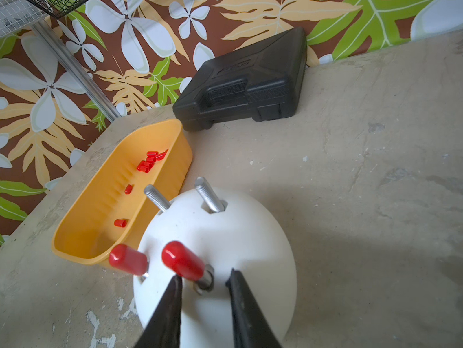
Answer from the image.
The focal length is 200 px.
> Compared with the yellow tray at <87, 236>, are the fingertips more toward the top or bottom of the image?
Bottom.
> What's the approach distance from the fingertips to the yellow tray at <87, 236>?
18.0 cm.
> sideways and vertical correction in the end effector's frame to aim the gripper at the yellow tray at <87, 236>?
Left 19.6 cm, then down 14.2 cm.
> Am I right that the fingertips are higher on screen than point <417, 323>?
Yes.
